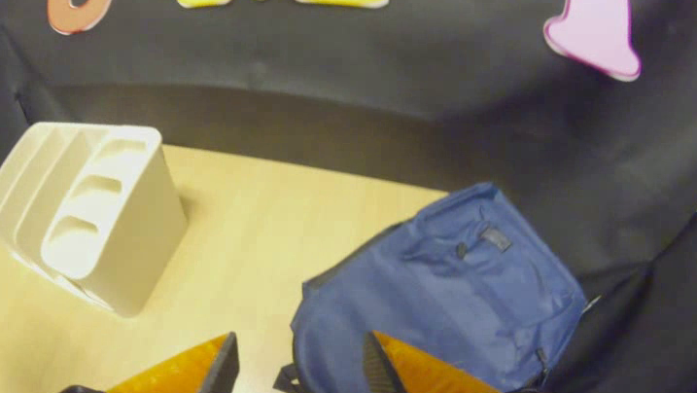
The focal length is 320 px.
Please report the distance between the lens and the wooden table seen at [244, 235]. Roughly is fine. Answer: 18 inches
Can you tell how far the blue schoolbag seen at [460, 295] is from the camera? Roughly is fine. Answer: 14 inches
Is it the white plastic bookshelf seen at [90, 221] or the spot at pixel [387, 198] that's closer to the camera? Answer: the white plastic bookshelf seen at [90, 221]
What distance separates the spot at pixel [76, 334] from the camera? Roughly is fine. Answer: 11 inches
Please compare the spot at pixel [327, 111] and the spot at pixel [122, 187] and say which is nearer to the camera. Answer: the spot at pixel [122, 187]
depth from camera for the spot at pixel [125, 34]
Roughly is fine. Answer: 15 inches
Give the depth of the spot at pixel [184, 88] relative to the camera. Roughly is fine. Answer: 19 inches
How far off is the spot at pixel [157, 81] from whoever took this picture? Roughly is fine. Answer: 18 inches
